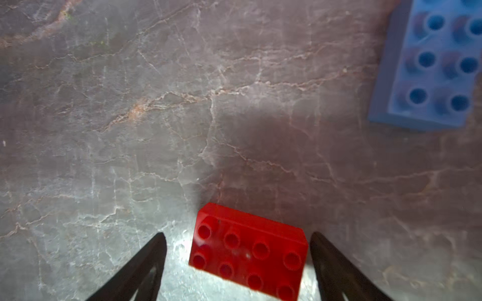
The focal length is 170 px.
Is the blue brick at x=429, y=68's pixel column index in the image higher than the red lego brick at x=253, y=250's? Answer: yes
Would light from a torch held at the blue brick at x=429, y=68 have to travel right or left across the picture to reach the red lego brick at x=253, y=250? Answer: left
